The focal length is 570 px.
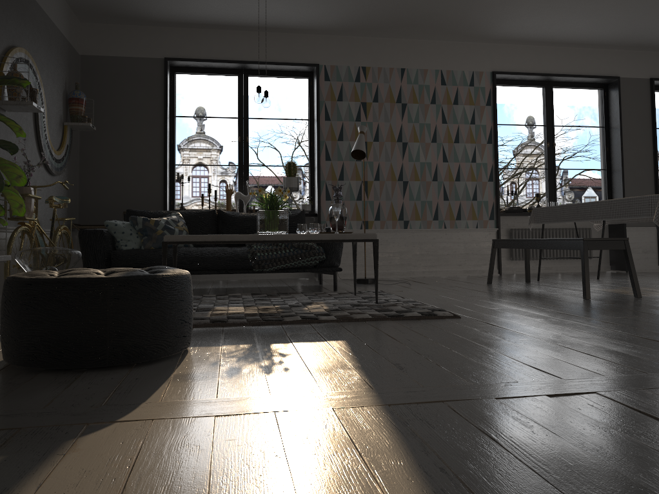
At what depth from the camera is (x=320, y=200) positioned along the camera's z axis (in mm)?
6867

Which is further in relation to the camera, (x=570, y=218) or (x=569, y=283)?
(x=569, y=283)

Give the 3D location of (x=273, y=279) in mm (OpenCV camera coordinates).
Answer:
(-686, 392, 6975)

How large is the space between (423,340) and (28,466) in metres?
1.76

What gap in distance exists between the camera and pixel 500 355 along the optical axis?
2283 millimetres

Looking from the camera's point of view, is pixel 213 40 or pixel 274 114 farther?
pixel 274 114

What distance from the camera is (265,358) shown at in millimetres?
2259

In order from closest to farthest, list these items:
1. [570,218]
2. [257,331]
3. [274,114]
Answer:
[257,331] → [570,218] → [274,114]

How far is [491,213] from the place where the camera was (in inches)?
286

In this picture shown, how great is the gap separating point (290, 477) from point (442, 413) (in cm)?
54

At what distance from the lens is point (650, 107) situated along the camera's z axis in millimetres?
7652

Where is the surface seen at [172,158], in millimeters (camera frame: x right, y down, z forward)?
(-1882, -1055, 6782)

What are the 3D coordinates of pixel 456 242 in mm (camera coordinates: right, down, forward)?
(1592, -55, 7180)

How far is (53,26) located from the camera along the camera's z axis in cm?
545

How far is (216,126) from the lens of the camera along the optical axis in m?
36.9

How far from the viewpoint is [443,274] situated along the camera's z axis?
7.14m

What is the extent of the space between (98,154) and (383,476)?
20.2 ft

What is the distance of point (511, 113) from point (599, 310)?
1569 inches

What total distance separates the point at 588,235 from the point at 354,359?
6.45 m

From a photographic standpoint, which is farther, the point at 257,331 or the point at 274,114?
the point at 274,114

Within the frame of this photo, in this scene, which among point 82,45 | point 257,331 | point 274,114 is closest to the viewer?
point 257,331

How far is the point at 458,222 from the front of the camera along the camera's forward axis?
283 inches

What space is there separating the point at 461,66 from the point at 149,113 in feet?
12.9
